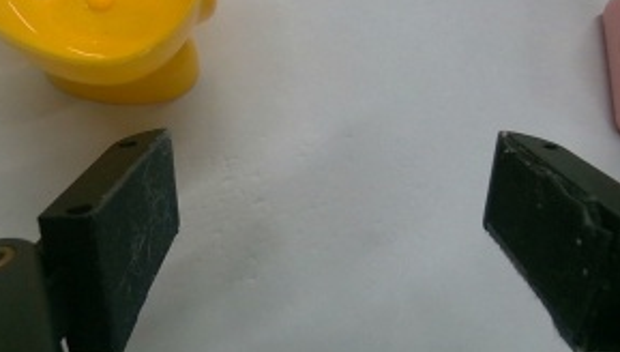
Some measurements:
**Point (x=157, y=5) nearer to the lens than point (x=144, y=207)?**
no

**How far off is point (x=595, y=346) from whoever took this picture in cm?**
The depth is 7.8 cm.

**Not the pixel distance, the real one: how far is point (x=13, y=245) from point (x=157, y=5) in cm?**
Around 9.5 cm, point to point.

